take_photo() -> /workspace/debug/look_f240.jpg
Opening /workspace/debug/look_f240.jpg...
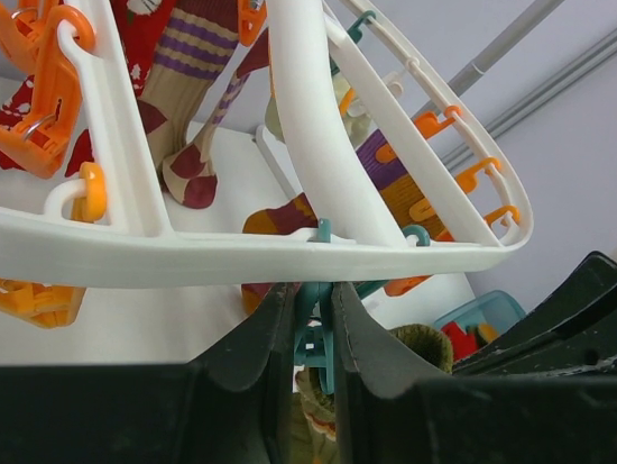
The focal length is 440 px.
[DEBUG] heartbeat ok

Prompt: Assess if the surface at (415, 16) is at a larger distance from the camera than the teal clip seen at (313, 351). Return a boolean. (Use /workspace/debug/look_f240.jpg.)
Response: True

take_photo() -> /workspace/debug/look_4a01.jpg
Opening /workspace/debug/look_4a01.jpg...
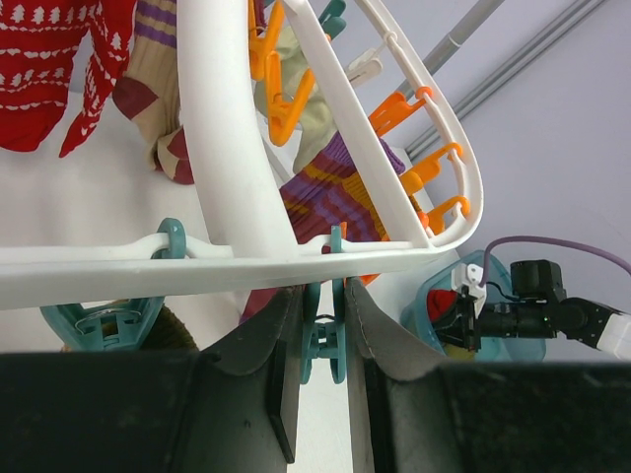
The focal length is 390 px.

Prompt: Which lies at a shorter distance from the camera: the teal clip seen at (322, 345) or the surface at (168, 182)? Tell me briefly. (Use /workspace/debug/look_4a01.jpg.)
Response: The teal clip seen at (322, 345) is nearer.

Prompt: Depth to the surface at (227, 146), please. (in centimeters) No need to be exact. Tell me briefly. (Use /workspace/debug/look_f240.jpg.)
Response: About 71 centimetres from the camera.

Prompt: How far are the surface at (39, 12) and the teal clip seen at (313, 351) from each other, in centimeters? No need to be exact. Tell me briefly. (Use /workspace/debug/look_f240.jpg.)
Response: That's roughly 17 centimetres.

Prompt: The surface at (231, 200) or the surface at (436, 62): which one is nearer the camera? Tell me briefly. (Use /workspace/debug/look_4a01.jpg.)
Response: The surface at (231, 200) is in front.

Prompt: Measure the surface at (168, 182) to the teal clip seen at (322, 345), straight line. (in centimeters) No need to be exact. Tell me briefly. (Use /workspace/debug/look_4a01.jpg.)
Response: About 48 centimetres, straight-line.

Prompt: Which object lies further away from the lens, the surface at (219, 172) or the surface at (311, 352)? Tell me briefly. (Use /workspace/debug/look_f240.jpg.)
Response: The surface at (219, 172) is deeper.

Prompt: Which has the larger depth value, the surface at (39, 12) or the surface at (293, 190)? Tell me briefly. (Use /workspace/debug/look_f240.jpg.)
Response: The surface at (293, 190) is further away.

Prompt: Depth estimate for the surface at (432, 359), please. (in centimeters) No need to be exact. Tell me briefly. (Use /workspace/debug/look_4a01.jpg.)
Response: It's 8 centimetres away.

